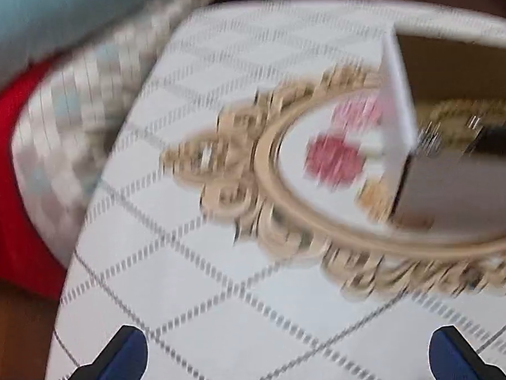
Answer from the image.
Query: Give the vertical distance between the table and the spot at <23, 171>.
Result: 15 mm
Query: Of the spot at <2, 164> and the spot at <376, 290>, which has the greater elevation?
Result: the spot at <2, 164>
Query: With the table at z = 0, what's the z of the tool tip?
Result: 63 mm
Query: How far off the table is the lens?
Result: 195 mm
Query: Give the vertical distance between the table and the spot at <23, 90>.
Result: 54 mm
